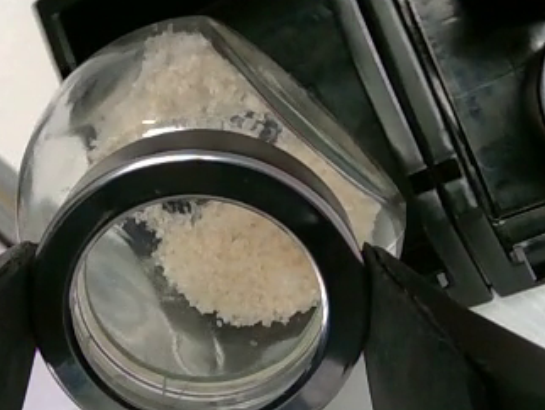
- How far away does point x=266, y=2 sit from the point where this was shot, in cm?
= 31.0
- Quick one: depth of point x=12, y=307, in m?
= 0.122
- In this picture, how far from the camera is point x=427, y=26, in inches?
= 11.4
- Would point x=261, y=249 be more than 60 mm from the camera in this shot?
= Yes
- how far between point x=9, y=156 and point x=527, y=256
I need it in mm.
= 274
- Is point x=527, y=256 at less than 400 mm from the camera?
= Yes
